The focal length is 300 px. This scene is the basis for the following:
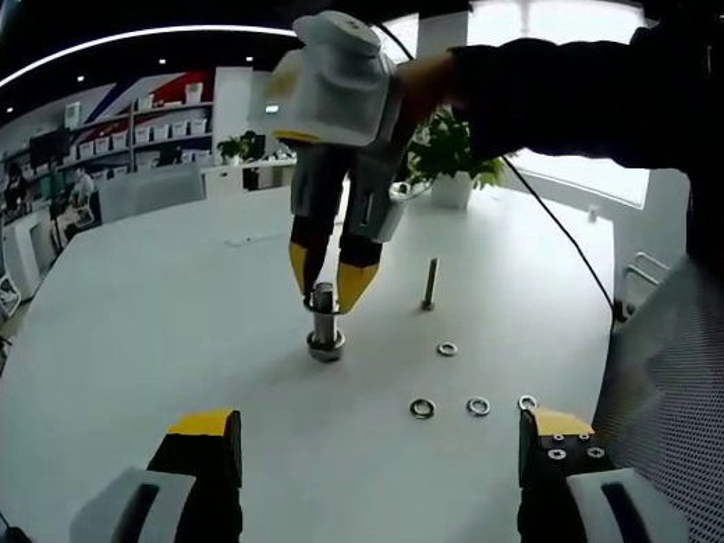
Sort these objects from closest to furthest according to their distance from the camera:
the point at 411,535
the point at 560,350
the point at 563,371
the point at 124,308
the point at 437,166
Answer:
1. the point at 411,535
2. the point at 563,371
3. the point at 560,350
4. the point at 124,308
5. the point at 437,166

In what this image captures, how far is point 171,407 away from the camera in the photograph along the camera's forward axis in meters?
0.18

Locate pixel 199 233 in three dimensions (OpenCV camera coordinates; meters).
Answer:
(-0.363, -0.089, 0.587)

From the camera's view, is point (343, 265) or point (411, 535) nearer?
point (411, 535)

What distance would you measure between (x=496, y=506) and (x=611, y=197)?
246.6 centimetres

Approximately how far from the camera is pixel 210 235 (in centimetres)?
57.0

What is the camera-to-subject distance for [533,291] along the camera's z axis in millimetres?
388

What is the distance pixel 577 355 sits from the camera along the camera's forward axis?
249 mm

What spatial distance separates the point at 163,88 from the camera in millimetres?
3214

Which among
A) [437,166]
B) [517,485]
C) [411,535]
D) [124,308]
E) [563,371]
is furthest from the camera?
[437,166]

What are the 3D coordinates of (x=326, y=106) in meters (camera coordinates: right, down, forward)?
(-0.018, -0.080, 0.126)

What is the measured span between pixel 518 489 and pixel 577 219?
1345mm

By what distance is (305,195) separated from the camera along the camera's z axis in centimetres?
21.5

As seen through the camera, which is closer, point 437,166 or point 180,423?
point 180,423

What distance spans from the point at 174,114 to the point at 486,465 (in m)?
5.32

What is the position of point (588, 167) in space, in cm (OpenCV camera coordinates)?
(178.2, -85.7, 173.4)

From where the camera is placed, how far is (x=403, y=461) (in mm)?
158

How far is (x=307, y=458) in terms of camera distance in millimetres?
157

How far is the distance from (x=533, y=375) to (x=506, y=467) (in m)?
0.11

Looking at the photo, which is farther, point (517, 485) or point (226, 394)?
point (226, 394)

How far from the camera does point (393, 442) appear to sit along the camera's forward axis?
0.17 metres

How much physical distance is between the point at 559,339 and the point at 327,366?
259mm

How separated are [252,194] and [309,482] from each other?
1057mm
